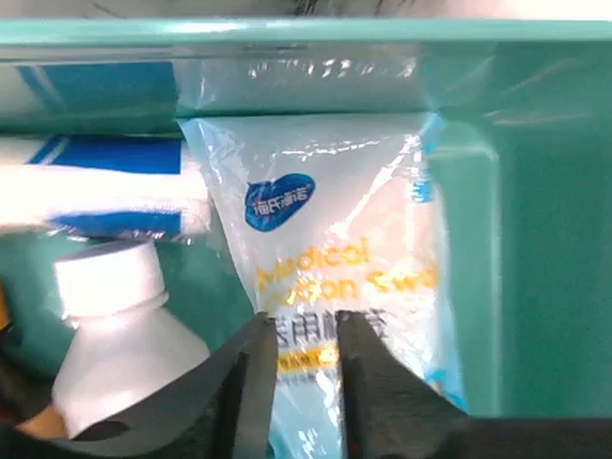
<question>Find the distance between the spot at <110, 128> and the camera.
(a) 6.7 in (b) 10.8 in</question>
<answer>(a)</answer>
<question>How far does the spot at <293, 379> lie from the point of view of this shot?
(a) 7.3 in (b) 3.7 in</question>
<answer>(a)</answer>
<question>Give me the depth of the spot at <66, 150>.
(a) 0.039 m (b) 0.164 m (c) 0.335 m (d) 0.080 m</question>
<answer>(b)</answer>
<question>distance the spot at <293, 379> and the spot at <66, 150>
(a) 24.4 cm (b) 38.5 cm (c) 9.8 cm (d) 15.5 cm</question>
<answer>(c)</answer>
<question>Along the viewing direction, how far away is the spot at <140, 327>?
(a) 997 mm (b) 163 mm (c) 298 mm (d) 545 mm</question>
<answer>(b)</answer>
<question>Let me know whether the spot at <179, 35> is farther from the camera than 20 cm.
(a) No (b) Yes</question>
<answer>(a)</answer>
